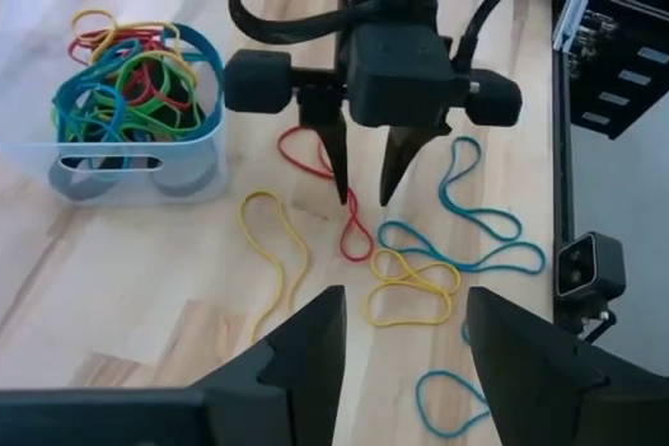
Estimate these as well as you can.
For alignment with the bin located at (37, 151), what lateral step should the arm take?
left: 20.7 centimeters
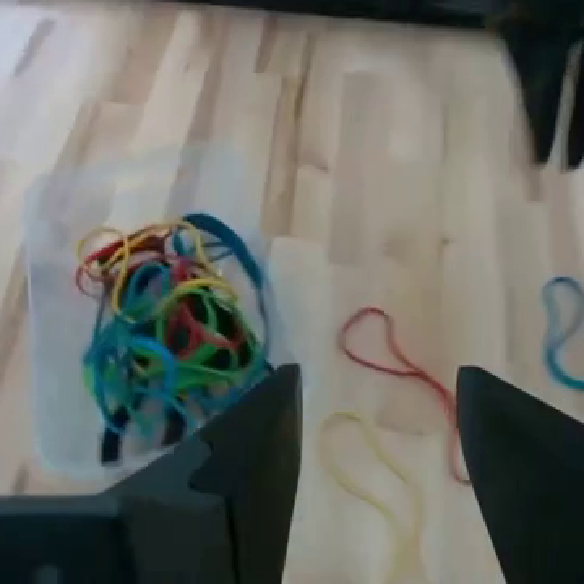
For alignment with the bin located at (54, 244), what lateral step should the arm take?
left: 22.4 centimeters
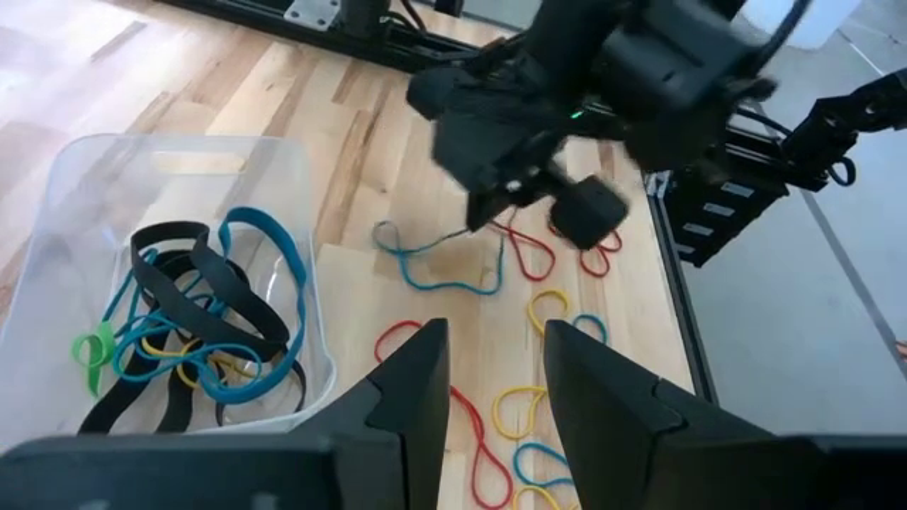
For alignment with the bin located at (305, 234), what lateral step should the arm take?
left: 13.3 centimeters
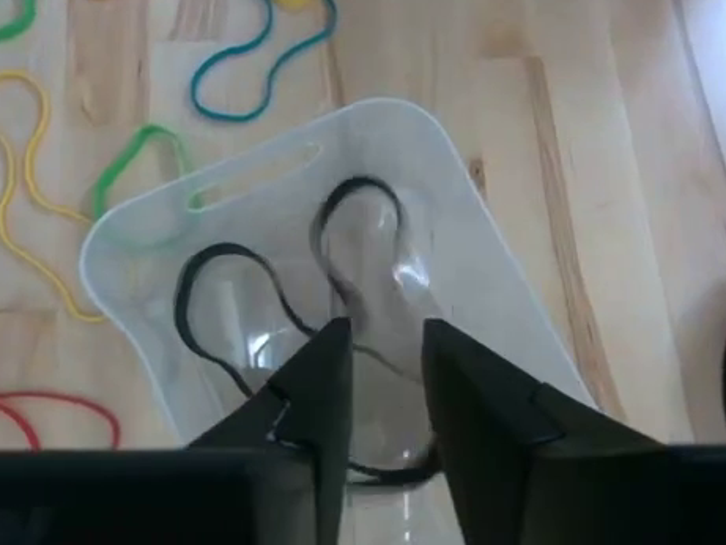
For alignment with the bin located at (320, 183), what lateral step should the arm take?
left: 2.6 centimeters
